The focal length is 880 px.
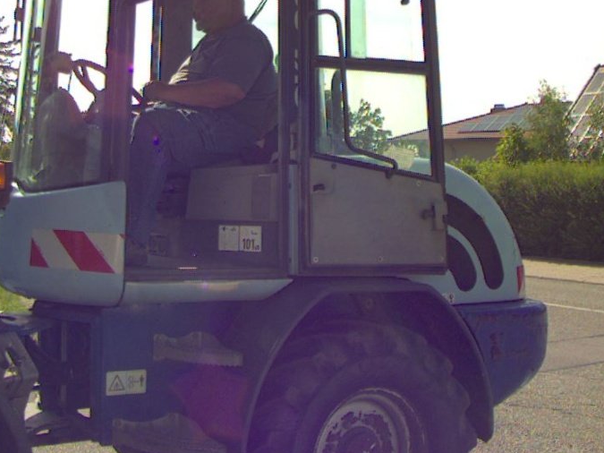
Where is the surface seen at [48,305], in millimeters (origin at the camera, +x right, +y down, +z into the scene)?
(-1092, 331, 3694)

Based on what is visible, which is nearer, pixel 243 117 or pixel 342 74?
pixel 342 74

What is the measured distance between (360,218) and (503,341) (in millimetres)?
833

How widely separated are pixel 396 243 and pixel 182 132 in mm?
965

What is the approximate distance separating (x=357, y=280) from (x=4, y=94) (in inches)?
61.4

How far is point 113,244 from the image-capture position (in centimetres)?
330

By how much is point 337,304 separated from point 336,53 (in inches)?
41.3

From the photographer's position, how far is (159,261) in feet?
10.7

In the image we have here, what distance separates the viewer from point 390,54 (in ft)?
11.8

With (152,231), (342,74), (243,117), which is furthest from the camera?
(243,117)

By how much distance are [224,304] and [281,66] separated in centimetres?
101

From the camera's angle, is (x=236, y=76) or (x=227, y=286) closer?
(x=227, y=286)

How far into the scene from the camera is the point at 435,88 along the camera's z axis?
3590 mm

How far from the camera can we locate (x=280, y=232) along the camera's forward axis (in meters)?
3.64

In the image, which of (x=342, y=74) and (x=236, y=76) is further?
(x=236, y=76)

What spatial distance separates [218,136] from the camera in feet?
12.0

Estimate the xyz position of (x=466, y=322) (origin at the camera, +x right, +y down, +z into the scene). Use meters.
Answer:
(0.69, 0.39, 3.90)

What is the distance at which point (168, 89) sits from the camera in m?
3.72

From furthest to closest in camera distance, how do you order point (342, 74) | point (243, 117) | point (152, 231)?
point (243, 117) → point (342, 74) → point (152, 231)

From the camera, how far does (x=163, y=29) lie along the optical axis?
3.37 m

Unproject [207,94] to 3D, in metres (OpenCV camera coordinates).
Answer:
(-0.41, -0.55, 3.75)

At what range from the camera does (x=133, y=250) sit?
3384 millimetres

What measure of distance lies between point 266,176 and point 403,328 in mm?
799
